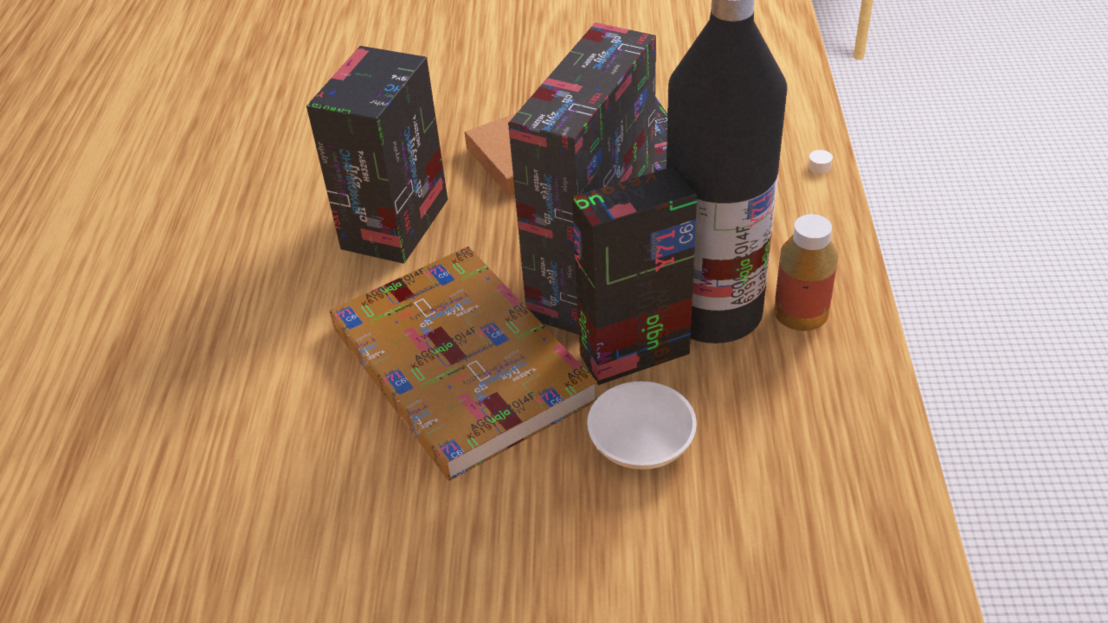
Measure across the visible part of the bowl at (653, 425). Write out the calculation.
True size ≈ 8.5 cm
Endpoints: (588, 425), (695, 425)
Size in the image = 695 − 588 = 107 px
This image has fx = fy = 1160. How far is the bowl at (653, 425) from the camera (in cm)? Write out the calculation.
Distance = focal length × true size ÷ size in the image = 1160 × 8.5 ÷ 107 = 92.1 cm
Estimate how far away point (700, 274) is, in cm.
94.1
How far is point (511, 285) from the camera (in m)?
1.058
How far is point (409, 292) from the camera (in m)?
1.025
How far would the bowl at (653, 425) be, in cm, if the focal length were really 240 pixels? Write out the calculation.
Distance = focal length × true size ÷ size in the image = 240 × 8.5 ÷ 107 = 19.1 cm
